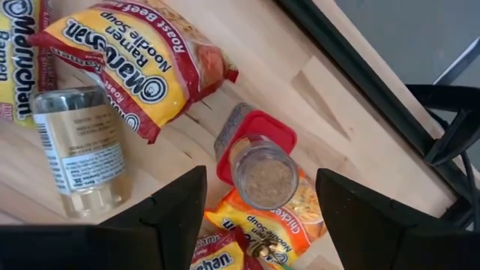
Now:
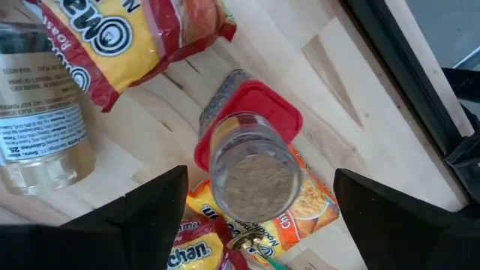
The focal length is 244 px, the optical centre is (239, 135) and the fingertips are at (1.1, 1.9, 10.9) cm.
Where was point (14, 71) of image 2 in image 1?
[81, 121]
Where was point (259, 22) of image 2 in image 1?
[255, 67]
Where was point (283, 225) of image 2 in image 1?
[293, 230]
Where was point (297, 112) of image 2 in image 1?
[292, 131]
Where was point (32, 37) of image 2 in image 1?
[91, 95]
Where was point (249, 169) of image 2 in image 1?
[262, 169]
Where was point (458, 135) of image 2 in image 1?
[431, 138]
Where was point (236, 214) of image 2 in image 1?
[256, 203]
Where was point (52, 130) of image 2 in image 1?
[104, 163]
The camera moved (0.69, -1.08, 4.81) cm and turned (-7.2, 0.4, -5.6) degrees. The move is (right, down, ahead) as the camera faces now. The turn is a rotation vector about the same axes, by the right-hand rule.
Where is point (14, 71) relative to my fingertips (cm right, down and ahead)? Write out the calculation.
Match in image 1: (81, 121)
Lens distortion: small
With the camera's turn undone = (81, 121) rotated by (7.2, -0.4, 5.6) degrees = (79, 74)
Shift in x = 79 - 14 = 65 px
Pixels from centre = 79 - 239 = -160 px
Depth = (focal length * move right - pixels from centre * move ahead) / shift = (244 * 0.69 - (-160) * 4.81) / 65 = (168.36 - (-769.6)) / 65 = 937.96 / 65 = 14.4 cm
Right of the camera: about -13.5 cm
Down from the camera: about -3.8 cm
Offset = (right, down, depth) - fingertips = (-13.5, -3.8, 14.4) - (1.1, 1.9, 10.9) = (-14.6, -5.7, 3.5) cm
Between the fingers? no
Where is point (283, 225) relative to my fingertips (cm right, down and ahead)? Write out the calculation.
Match in image 1: (293, 230)
Lens distortion: small
With the camera's turn undone = (293, 230) rotated by (7.2, -0.4, 5.6) degrees = (281, 201)
Shift in y = 201 - 225 = -24 px
Pixels from centre = 201 - 135 = 66 px
Depth = (focal length * move down - pixels from centre * move ahead) / shift = (244 * (-1.08) - 66 * 4.81) / (-24) = (-263.52 - 317.46) / (-24) = -580.98 / (-24) = 24.2 cm
Right of the camera = (x - centre x) * depth / focal length = (283 - 239) * 24.2 / 244 = 4.4 cm
Down from the camera = (y - centre y) * depth / focal length = (225 - 135) * 24.2 / 244 = 8.9 cm
Offset = (right, down, depth) - fingertips = (4.4, 8.9, 24.2) - (1.1, 1.9, 10.9) = (3.3, 7.0, 13.3) cm
Between the fingers? no
